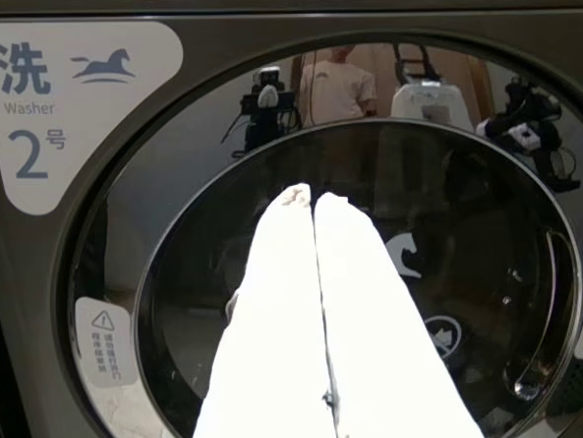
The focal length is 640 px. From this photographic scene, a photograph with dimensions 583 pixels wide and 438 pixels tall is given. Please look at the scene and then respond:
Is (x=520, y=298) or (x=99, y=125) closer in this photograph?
(x=99, y=125)

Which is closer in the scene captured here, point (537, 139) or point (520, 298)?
point (537, 139)

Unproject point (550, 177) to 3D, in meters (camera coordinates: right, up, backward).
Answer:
(0.213, 0.034, -0.548)

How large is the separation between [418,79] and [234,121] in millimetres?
141

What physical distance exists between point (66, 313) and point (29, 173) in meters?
0.14

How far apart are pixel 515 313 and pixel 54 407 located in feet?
1.50

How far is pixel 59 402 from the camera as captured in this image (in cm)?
61.1

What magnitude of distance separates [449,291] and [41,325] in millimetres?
374

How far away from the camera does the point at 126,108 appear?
47.1 cm

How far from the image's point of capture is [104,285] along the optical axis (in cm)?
54.8

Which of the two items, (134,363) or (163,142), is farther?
(134,363)

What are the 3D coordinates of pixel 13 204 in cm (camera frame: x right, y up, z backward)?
(-22.3, 1.2, -50.4)

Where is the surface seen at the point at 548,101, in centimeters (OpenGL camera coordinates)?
(19.7, 8.9, -51.2)

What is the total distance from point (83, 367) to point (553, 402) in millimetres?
470

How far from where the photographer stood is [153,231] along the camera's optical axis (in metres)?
0.53

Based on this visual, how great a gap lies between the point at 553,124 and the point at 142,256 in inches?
13.74

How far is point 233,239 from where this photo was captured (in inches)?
21.67

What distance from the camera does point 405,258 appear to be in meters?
0.58

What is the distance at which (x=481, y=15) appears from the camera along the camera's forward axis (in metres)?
0.47

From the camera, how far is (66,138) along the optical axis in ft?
1.57

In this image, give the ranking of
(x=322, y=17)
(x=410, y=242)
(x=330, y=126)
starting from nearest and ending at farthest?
(x=322, y=17), (x=330, y=126), (x=410, y=242)

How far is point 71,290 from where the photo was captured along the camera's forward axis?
55.0 cm

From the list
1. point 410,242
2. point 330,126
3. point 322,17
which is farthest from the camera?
point 410,242
